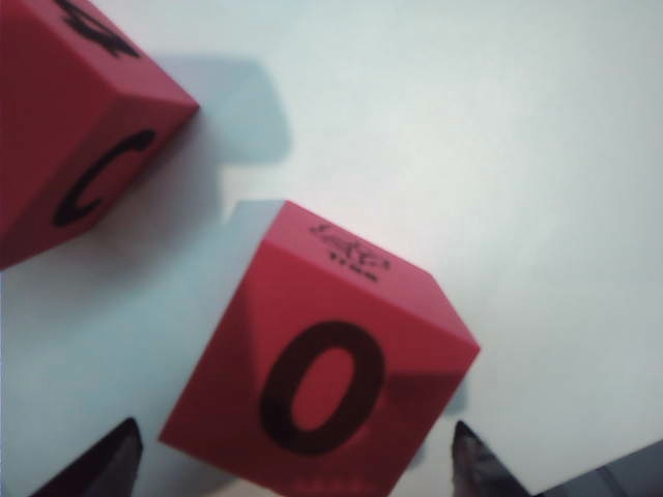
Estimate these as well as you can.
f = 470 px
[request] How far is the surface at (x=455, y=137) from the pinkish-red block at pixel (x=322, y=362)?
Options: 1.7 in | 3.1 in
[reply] 3.1 in
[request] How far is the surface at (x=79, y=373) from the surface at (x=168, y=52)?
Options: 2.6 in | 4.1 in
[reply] 4.1 in
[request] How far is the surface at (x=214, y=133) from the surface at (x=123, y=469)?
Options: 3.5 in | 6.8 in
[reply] 3.5 in
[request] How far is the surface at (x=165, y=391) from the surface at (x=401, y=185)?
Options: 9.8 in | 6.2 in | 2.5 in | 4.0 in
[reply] 4.0 in
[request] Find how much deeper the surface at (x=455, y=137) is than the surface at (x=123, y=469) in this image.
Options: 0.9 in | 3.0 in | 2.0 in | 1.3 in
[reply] 2.0 in
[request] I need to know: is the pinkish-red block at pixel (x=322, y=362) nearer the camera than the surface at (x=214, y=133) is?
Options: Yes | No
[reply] Yes
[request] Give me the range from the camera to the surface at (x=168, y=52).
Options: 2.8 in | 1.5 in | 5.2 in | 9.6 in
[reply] 5.2 in
